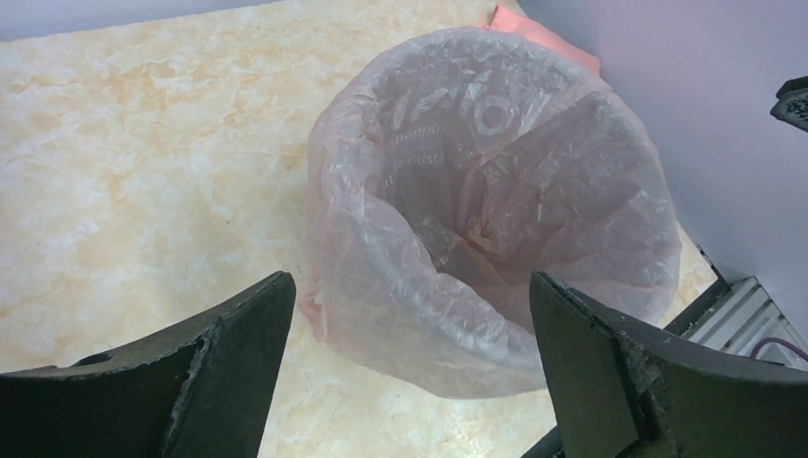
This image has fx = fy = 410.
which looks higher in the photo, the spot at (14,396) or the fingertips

the fingertips

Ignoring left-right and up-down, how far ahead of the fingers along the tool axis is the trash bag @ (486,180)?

23.2 centimetres

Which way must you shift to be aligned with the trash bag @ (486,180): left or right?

right

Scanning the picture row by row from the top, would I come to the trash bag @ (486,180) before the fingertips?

yes

